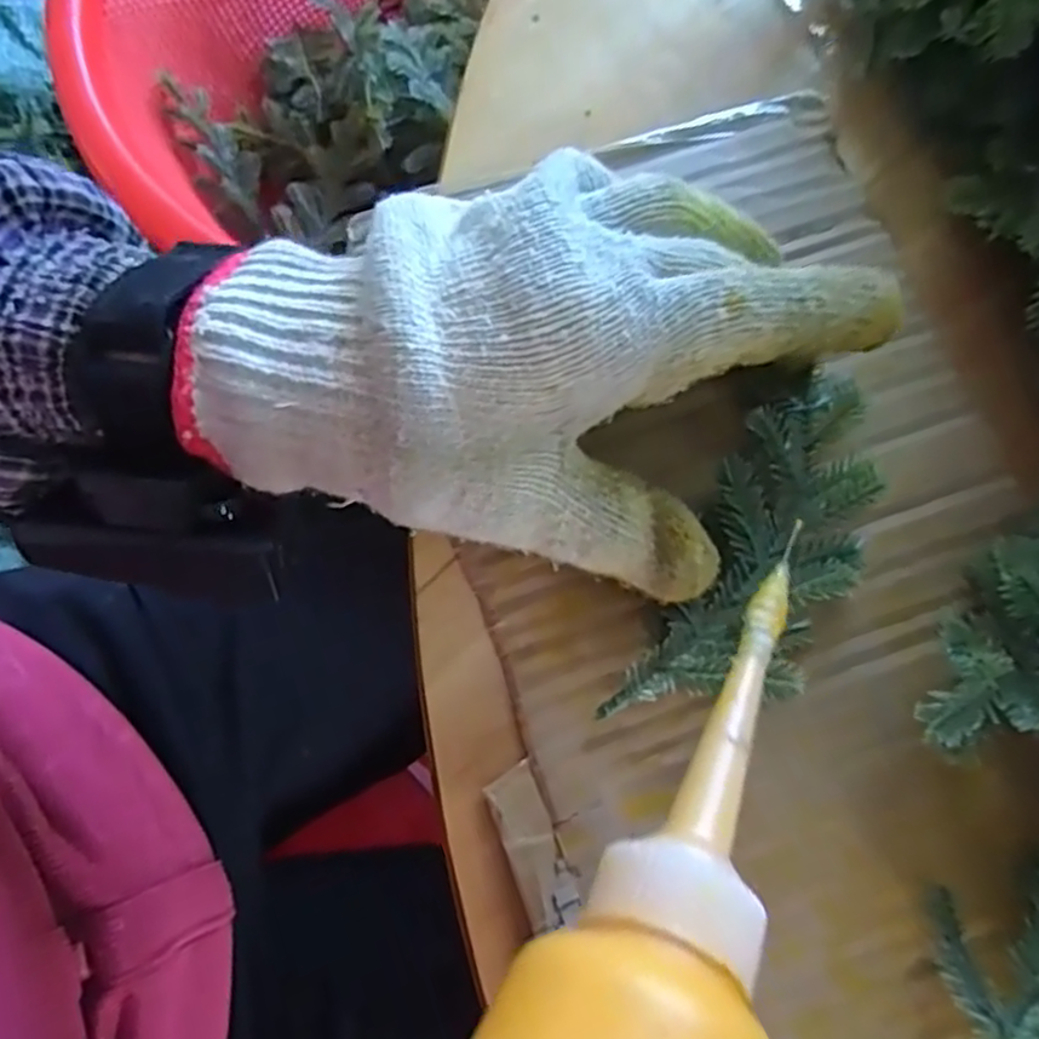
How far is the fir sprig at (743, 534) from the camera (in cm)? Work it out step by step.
Edge pixels: (812, 366), (646, 702)
Physical size ≈ 10.8 cm
Apparent size = √((812 − 646)² + (702 − 366)²) = 375 px
Focal length ≈ 790 px
Distance = focal length × physical size / apparent size = 790 × 10.8 / 375 = 22.8 cm
